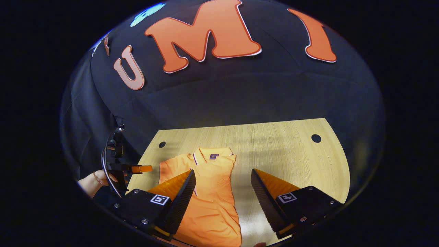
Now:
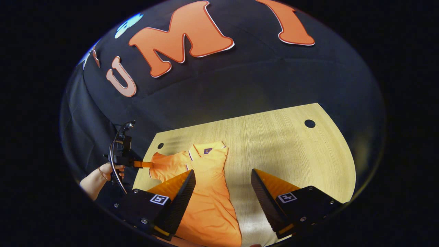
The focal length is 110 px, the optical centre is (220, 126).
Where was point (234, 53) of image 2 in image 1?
[258, 59]
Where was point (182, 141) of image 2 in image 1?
[186, 143]
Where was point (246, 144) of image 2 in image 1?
[253, 153]
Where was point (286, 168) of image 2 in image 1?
[290, 179]
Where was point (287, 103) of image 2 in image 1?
[297, 115]
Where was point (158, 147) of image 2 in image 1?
[159, 146]
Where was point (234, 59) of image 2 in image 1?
[257, 66]
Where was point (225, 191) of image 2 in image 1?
[230, 198]
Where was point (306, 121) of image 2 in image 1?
[312, 136]
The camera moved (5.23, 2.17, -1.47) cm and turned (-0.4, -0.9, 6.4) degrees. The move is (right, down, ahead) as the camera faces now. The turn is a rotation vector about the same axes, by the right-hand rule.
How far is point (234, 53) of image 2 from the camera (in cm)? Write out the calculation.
Same point in image 1: (258, 59)
Lens distortion: too large to triangulate
Estimated depth ≈ 28.8 cm
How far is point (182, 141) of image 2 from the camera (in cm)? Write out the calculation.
Same point in image 1: (186, 143)
Lens distortion: small
Without the rotation = (186, 143) rotated by (0.4, 0.9, -6.4) degrees = (190, 146)
Disparity in x = 190 - 182 = 8 px, too small to triangulate
Estimated depth ≈ 60.2 cm
